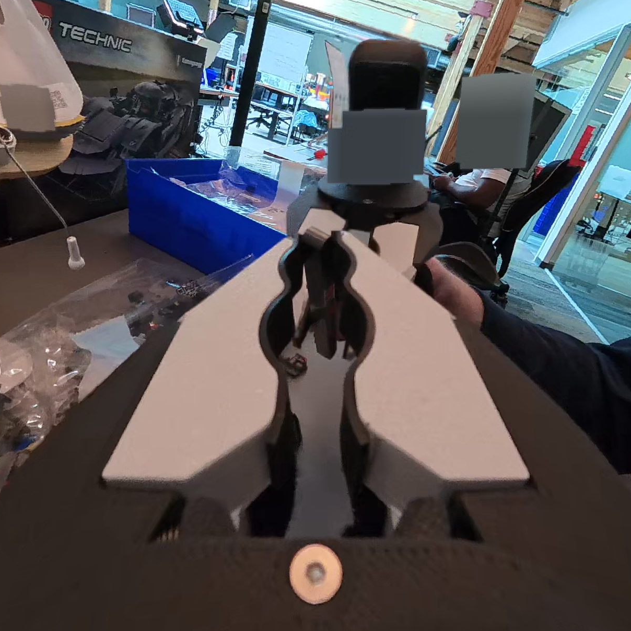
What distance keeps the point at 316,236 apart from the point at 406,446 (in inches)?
3.04

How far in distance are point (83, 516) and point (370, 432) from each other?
43 mm

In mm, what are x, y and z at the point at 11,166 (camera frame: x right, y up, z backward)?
(-196, 97, -265)

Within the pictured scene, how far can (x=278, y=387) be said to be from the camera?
0.079m

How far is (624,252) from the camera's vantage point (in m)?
3.695

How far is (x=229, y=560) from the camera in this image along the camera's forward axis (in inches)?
2.09

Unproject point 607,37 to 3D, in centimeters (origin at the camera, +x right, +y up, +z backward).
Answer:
(316.6, 302.4, -429.5)

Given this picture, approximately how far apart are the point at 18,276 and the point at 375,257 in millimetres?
450

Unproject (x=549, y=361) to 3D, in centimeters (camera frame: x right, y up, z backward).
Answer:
(21.8, -4.1, -39.4)

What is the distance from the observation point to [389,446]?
6.9 cm

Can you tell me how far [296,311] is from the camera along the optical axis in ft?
0.630

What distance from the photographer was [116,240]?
56.0cm

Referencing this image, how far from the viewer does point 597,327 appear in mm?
3128

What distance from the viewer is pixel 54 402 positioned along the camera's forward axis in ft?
0.916

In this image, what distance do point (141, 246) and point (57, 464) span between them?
545mm

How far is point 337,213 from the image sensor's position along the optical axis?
258mm
